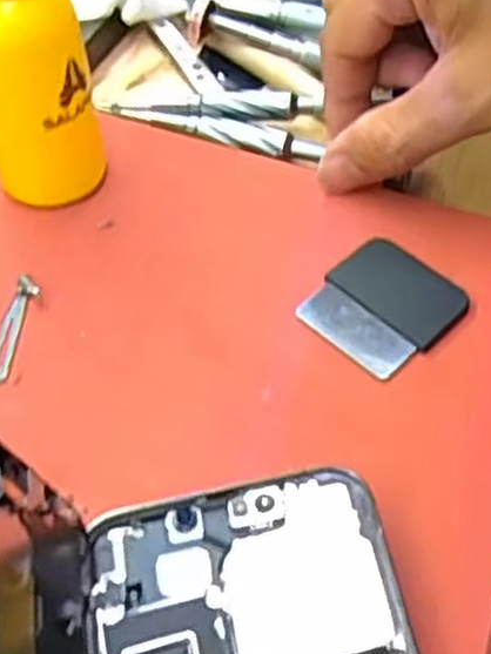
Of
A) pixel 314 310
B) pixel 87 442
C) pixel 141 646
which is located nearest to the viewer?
pixel 141 646

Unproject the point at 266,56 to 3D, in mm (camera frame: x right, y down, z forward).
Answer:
(8, -106, 330)

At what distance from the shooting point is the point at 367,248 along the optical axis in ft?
0.89

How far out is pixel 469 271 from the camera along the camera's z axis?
0.27 meters

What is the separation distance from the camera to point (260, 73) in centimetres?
33.4

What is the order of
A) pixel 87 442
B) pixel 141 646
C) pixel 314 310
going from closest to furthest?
pixel 141 646, pixel 87 442, pixel 314 310

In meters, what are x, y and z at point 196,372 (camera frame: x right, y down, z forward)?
(-0.014, 0.013, 0.248)

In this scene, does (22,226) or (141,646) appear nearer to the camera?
(141,646)

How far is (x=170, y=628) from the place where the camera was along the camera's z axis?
19.6 centimetres

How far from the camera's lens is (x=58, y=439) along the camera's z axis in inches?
9.22

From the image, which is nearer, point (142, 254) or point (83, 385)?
point (83, 385)

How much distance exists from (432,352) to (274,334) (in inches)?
1.86

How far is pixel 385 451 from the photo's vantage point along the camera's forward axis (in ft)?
0.75

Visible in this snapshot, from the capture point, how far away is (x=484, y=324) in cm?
25.5

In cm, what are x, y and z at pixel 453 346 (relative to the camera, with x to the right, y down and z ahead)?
(6.2, 0.6, 25.0)

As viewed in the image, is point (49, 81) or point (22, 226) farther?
point (22, 226)

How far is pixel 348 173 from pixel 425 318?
2.32 inches

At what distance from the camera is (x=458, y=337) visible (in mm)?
252

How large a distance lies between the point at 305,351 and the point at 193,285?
4.3 centimetres

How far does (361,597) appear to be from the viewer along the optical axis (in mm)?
200

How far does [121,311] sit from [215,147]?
0.252ft

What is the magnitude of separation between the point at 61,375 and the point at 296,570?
0.09 m

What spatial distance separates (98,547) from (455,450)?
9.5 cm
